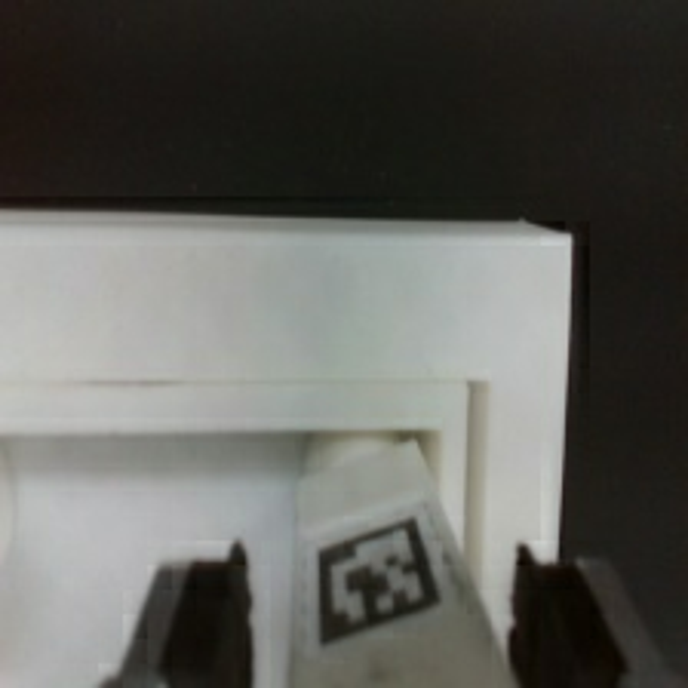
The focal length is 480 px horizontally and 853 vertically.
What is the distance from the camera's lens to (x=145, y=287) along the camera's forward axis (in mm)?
108

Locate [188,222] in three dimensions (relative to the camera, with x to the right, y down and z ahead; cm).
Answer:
(-3.7, -1.5, 11.1)

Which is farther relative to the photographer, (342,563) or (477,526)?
(477,526)

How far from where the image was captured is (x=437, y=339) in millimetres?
116

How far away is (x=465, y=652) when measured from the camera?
7.8 cm

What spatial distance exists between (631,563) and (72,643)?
0.570 feet

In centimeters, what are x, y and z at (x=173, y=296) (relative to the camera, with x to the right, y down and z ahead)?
(-3.9, -0.5, 10.9)

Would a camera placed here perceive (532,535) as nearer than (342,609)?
No

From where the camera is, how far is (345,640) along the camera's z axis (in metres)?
0.085

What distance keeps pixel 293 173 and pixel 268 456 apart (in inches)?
1.83

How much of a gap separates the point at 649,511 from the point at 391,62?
4.52 inches

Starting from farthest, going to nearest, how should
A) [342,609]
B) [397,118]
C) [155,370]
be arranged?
[397,118], [155,370], [342,609]

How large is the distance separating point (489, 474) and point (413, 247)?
0.038 meters

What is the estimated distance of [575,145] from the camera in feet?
0.463

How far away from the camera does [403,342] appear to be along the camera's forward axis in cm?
11.5

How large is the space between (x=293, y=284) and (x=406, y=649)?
5.2 centimetres

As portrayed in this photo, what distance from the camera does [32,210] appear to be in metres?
0.130

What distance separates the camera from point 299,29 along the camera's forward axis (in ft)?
0.431

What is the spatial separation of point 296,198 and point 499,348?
0.059 m

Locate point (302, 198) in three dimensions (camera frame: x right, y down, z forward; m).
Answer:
(-0.013, -0.022, 0.136)

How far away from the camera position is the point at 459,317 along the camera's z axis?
0.116 meters

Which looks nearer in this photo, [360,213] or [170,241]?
[170,241]

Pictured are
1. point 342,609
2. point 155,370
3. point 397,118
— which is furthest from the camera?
point 397,118
